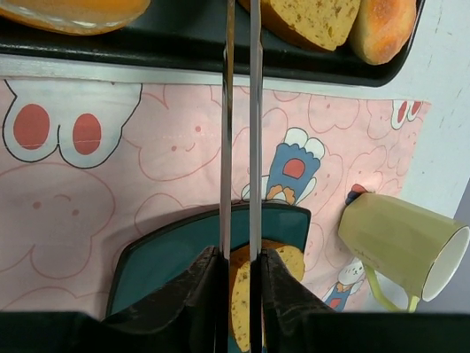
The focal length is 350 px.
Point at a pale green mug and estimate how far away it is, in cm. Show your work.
Position in the image: (402, 244)
Opposite edges: (338, 234), (452, 276)
Size in the image = √((452 - 338)² + (276 - 234)²) = 121 px
Real size ≈ 12.2 cm
Depth = focal length · real size / size in the image = 350 · 12.2 / 121 = 35.3 cm
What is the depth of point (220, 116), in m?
0.233
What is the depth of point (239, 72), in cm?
21.8
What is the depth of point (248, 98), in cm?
24.1
